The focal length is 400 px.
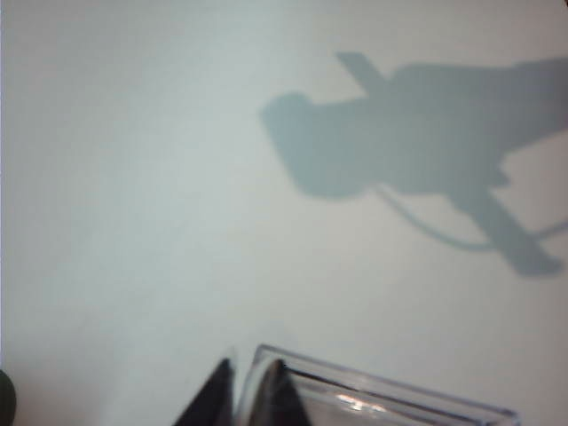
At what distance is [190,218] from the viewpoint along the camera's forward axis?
0.18 meters

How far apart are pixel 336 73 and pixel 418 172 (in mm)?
99

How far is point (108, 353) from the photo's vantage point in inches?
5.47

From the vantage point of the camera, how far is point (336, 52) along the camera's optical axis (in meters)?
0.28

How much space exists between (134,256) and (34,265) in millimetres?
38

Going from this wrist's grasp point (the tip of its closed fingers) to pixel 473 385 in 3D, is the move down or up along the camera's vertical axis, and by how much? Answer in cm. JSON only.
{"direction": "down", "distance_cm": 2.1}

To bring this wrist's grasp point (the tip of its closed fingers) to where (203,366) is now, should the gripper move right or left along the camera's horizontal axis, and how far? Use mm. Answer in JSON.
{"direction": "left", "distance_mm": 21}

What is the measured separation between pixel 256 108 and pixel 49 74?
12.9cm

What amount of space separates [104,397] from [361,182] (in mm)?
140

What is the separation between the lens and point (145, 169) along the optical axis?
19.8 cm

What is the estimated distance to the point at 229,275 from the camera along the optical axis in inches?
6.37

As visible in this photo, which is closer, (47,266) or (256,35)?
(47,266)

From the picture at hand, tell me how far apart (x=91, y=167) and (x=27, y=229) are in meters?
0.04

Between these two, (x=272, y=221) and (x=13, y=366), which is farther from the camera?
(x=272, y=221)

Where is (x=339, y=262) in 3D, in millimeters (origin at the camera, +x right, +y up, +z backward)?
(20, -20, -169)

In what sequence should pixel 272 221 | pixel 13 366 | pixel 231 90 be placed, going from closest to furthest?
pixel 13 366 < pixel 272 221 < pixel 231 90

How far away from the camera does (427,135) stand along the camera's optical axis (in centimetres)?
22.8

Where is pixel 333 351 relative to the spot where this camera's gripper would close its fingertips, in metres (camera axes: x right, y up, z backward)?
(0.024, -0.011, -0.049)

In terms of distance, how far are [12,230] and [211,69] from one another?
5.86 inches

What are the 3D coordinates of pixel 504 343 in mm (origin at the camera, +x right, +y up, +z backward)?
(79, -48, -150)

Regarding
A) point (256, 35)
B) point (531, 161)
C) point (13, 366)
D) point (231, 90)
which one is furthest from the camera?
point (256, 35)

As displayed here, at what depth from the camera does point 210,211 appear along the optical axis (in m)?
0.18

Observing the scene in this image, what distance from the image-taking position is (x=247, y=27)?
300mm

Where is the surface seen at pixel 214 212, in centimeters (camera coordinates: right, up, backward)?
(-3.5, 0.1, -18.3)

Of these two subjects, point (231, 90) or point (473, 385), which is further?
point (231, 90)

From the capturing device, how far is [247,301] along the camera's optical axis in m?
0.15

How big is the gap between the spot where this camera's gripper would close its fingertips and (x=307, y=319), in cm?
5.8
